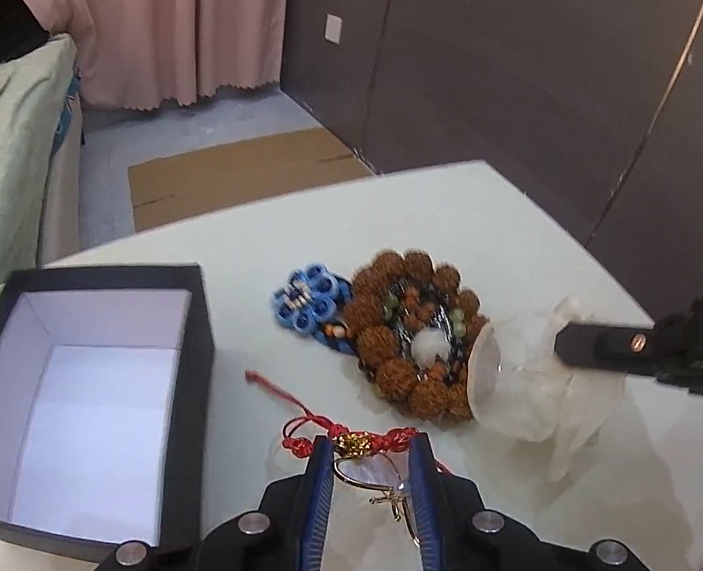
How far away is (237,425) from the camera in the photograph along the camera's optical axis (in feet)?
0.587

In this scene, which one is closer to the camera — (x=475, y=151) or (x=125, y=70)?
(x=475, y=151)

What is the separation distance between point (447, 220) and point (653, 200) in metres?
0.461

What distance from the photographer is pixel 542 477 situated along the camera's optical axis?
0.173m

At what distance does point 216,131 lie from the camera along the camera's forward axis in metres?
1.339

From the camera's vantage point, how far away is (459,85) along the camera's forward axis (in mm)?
819

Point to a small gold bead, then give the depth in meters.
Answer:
(354,444), 0.172 meters

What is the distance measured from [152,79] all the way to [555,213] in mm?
1425

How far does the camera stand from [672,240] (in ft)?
1.646

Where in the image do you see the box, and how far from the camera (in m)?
(90,410), 0.169 m

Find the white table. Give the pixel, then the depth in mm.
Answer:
[506,215], 327 mm

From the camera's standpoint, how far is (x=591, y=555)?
5.4 centimetres

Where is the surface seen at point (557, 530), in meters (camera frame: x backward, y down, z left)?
(-0.152, 0.114, -0.098)

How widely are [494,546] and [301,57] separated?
1648 mm

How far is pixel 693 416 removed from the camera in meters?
0.203

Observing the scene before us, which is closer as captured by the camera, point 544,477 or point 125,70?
point 544,477

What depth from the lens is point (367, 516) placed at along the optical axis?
0.155 m

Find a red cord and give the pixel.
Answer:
[304,417]

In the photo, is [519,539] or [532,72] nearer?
[519,539]

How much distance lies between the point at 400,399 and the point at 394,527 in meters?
0.060

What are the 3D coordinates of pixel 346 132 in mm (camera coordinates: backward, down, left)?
(-1295, -507, 20)
